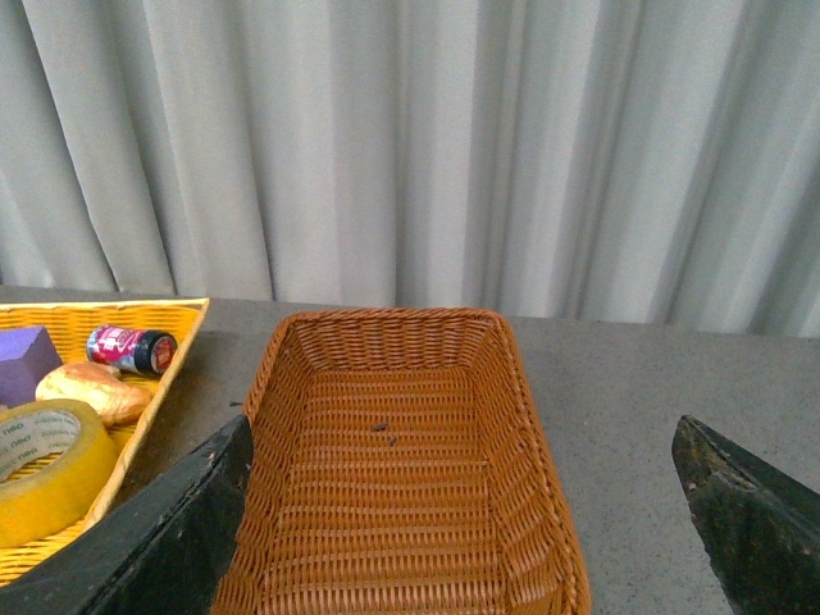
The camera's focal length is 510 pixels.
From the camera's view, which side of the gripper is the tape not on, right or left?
right

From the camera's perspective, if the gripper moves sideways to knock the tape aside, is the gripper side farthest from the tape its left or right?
right

